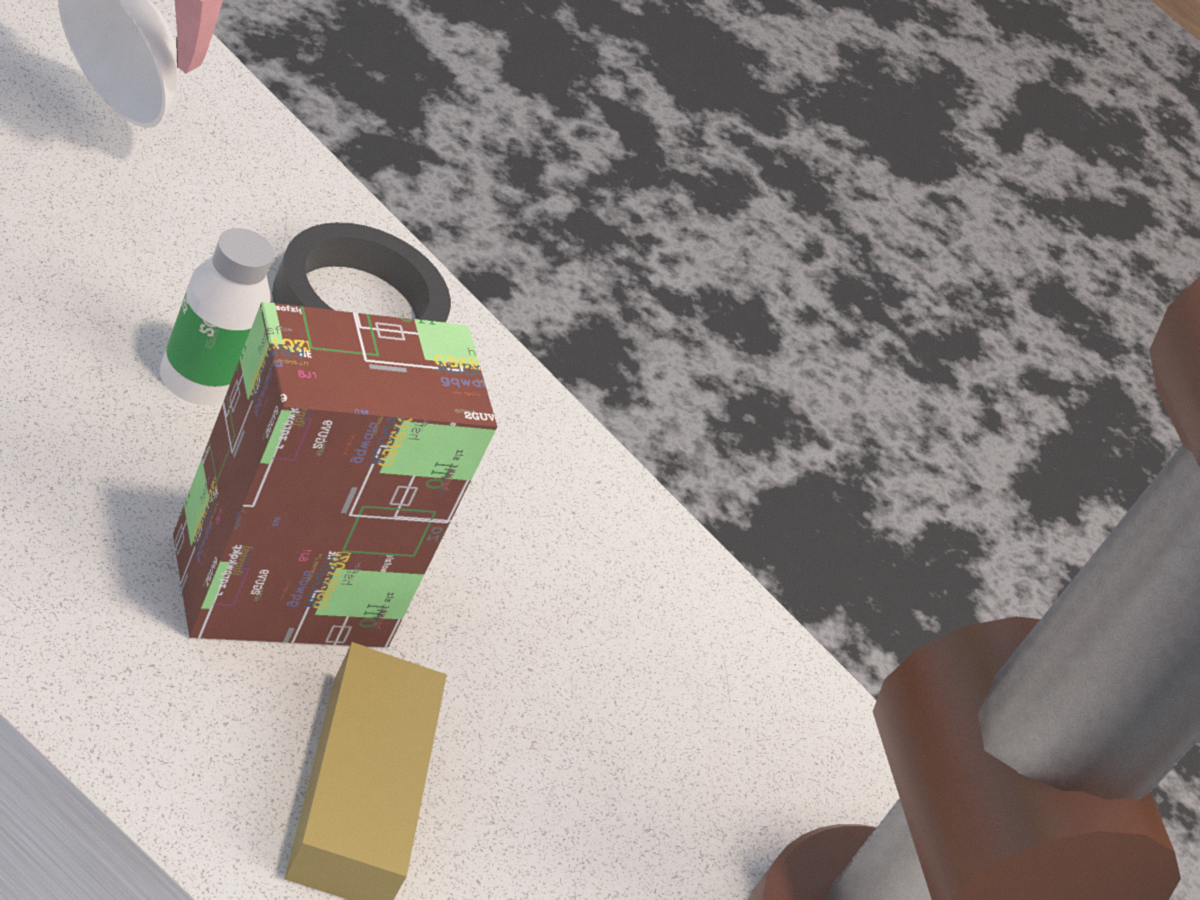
> Which has the lower depth value, the spot at pixel (1113, 664) or the bottle @ (217, 317)?
The nearer one is the spot at pixel (1113, 664).
> i need the depth for the block @ (367, 777)
About 109.7 centimetres from the camera.
> What's the camera depth reading for the bowl @ (124, 55)?
It's roughly 139.2 centimetres from the lens.
